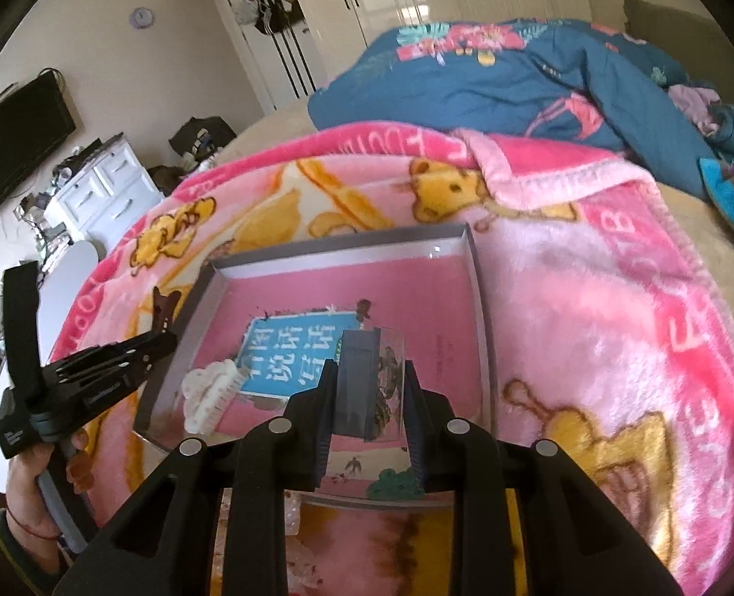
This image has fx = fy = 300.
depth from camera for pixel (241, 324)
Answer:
Roughly 299 mm from the viewpoint.
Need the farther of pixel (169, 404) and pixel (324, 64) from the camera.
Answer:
Pixel (324, 64) is further away.
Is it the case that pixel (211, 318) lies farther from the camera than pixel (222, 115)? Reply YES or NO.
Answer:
NO
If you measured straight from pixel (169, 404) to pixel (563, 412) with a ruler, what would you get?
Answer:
Estimated: 353 mm.
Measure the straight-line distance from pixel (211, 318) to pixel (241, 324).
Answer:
Roughly 55 mm in a straight line.
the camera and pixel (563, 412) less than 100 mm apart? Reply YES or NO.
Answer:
NO
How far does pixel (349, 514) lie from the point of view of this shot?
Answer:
Its depth is about 160 mm.
